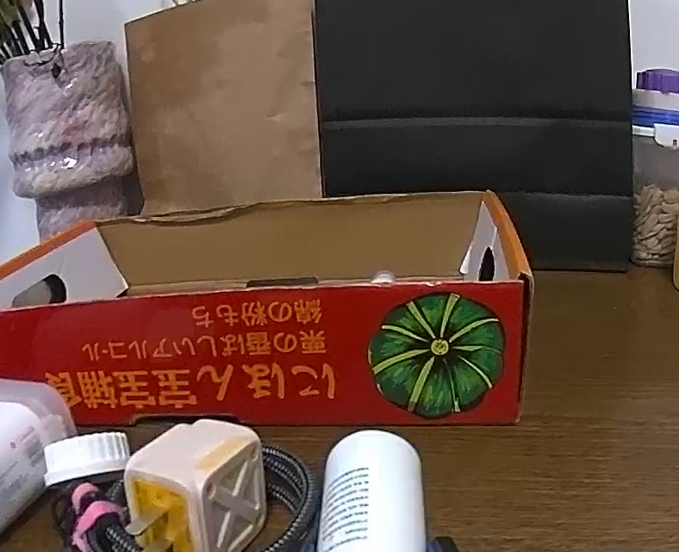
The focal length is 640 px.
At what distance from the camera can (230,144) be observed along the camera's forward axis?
2.008 feet

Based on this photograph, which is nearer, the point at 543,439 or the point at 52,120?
the point at 543,439

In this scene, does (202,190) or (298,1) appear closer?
(298,1)

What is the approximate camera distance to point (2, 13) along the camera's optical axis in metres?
0.554

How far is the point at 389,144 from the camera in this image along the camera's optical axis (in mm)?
537

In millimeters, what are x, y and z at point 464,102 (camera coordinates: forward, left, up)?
(514, -100, 146)

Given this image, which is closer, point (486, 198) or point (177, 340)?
point (177, 340)

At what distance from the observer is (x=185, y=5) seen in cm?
60.8

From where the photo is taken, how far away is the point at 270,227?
1.704ft

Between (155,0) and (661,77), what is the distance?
52.3 cm

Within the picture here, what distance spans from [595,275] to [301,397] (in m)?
0.318

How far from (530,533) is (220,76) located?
0.523m

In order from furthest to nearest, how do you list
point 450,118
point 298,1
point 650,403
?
1. point 298,1
2. point 450,118
3. point 650,403

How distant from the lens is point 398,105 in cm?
52.7

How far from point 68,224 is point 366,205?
33.2 centimetres

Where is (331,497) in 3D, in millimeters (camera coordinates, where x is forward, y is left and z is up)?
(146, 2, -52)

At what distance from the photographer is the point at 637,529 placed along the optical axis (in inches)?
8.25

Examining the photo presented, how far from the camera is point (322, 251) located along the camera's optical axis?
0.519 m

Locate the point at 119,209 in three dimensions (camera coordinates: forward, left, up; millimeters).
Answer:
(669, 238, 78)

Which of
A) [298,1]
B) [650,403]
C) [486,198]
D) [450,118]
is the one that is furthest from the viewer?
[298,1]

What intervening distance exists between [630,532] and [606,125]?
0.373m

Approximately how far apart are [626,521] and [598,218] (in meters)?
0.344

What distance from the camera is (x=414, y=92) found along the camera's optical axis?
521 mm
